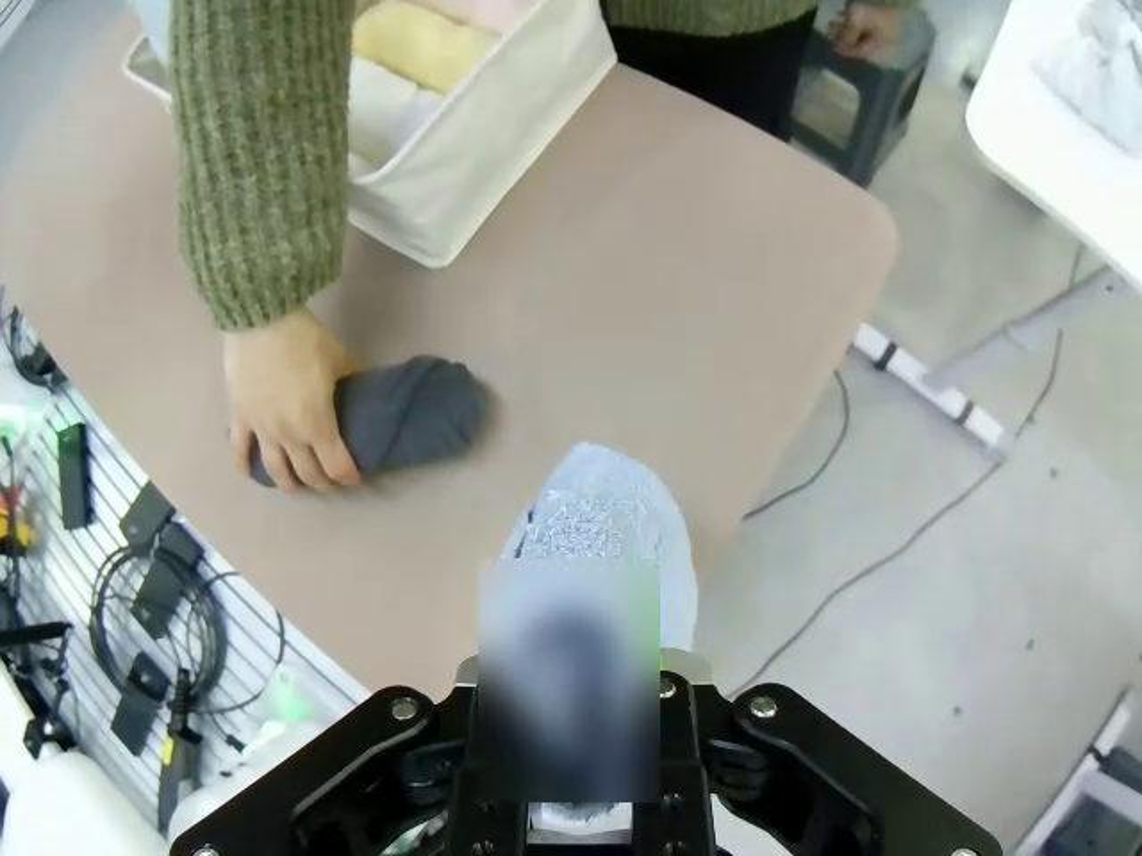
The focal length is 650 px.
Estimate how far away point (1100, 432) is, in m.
1.24
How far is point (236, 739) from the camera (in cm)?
62.8
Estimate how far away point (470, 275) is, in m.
0.54
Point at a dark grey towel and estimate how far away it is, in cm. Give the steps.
Position in the image: (411, 414)
Endpoints: (342, 430), (486, 394)
Size in the image = sqrt((486 - 342)**2 + (430 - 394)**2) = 148 px
Actual size ~ 11.2 cm
Distance from the camera = focal length * actual size / size in the image = 650 * 11.2 / 148 = 49.2 cm
